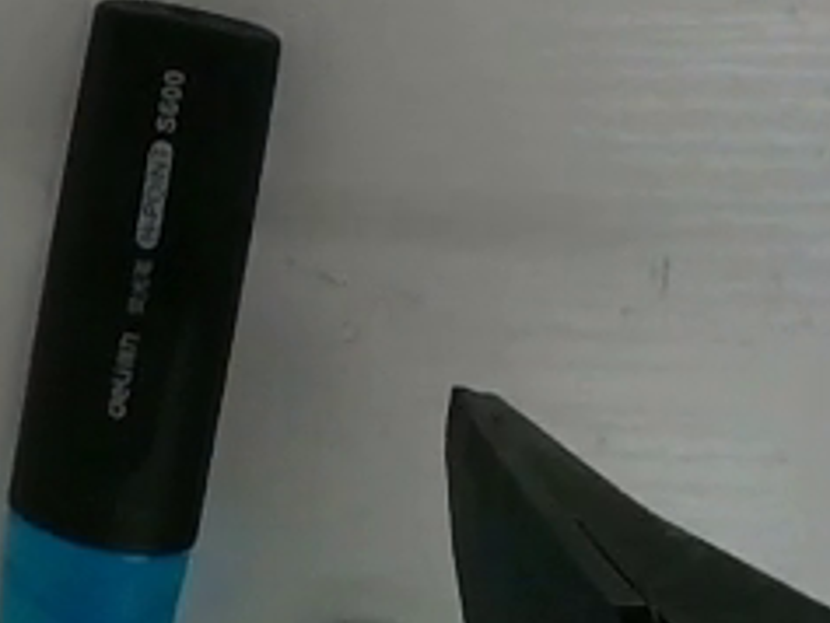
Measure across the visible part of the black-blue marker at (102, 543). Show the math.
True size ≈ 2.4 cm
Opposite edges: (12, 532), (186, 554)
Apparent size = √((186 - 12)² + (554 - 532)²) = 175 px
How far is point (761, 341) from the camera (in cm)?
18.0
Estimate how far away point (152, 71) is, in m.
0.17
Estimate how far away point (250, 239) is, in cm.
18.0
